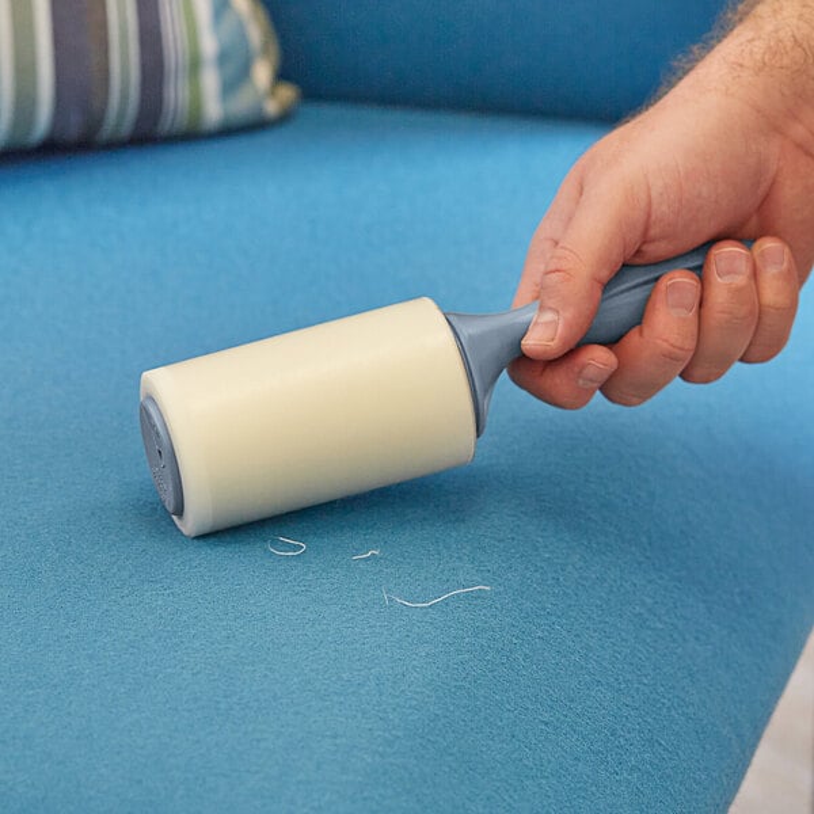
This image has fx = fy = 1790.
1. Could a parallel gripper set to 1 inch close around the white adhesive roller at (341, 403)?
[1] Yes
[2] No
2
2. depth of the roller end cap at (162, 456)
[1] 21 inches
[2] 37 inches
1
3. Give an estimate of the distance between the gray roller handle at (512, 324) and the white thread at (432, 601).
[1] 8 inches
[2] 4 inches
2
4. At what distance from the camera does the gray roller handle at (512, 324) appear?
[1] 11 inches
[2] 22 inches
2
